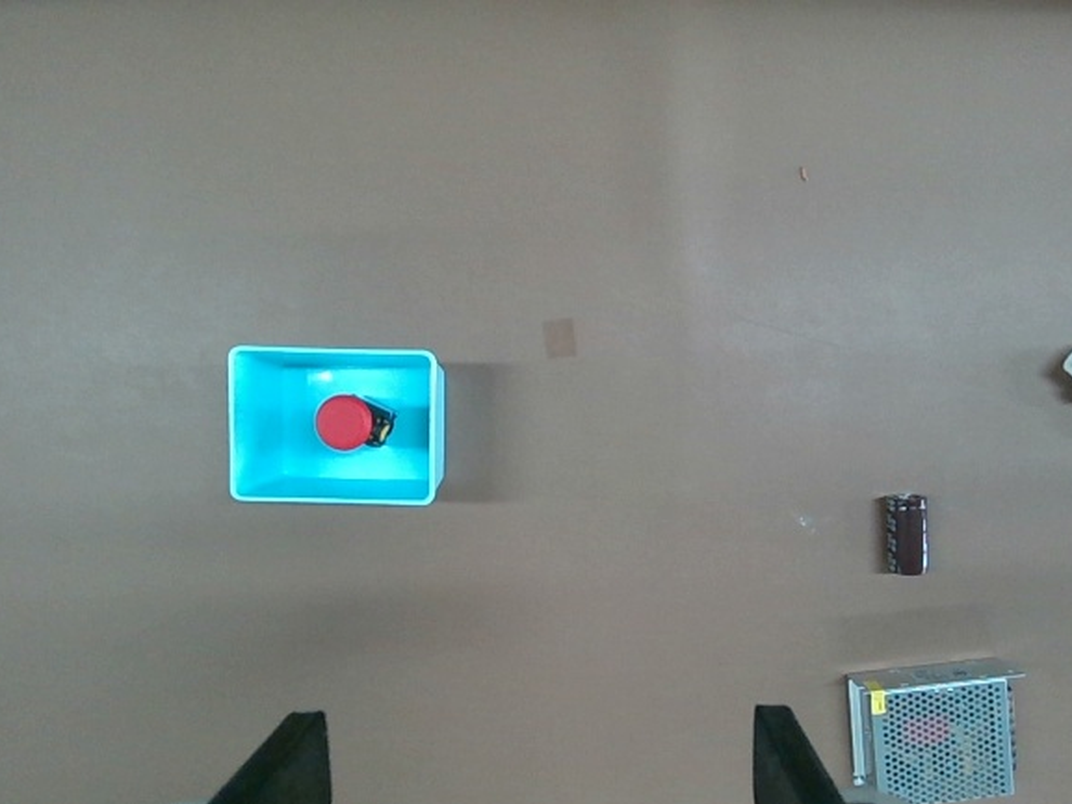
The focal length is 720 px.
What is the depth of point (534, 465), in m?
0.576
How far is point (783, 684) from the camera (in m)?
0.593
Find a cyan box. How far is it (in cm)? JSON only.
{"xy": [274, 427], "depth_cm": 55.3}
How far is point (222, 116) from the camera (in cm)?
55.2
